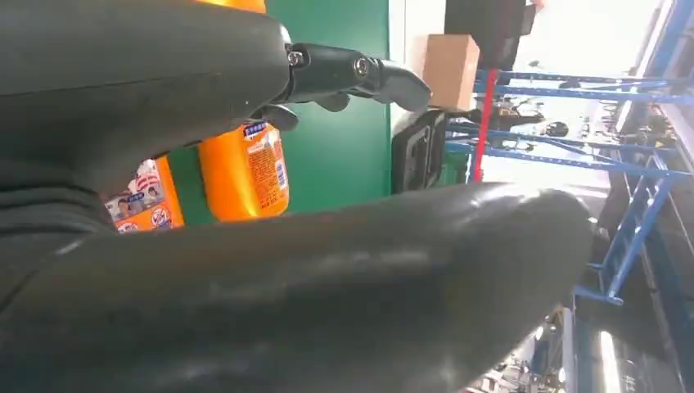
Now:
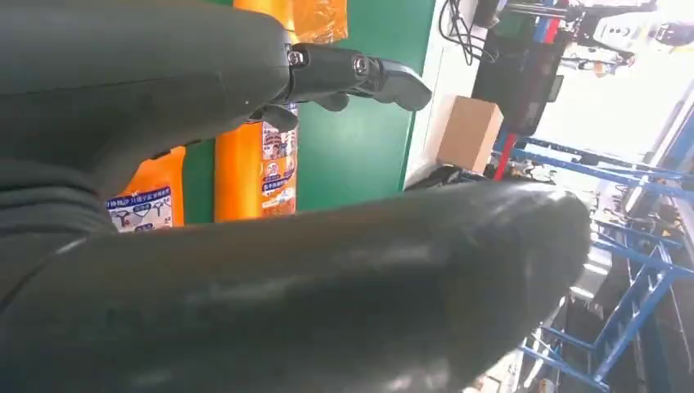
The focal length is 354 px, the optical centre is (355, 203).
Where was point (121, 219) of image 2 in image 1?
hidden
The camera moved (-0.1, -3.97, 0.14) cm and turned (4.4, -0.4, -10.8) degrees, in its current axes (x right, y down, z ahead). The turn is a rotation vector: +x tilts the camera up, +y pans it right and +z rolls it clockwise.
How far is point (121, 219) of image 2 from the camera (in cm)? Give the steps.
Match in image 1: hidden, so can't triangulate
Estimated depth ≈ 21.1 cm
